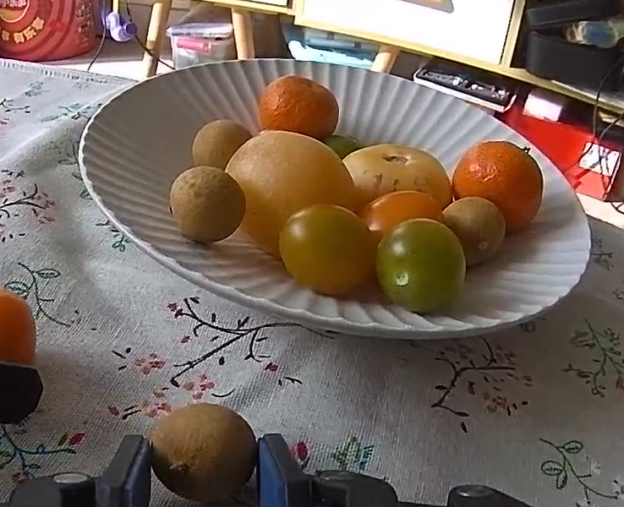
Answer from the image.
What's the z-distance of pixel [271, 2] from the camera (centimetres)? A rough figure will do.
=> 107 centimetres
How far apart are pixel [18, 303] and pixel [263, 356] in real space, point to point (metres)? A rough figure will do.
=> 0.08 metres
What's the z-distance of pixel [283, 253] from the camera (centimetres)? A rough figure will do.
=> 20 centimetres
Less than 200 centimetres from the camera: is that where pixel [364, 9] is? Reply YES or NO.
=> YES
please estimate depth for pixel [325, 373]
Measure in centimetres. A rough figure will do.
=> 20 centimetres
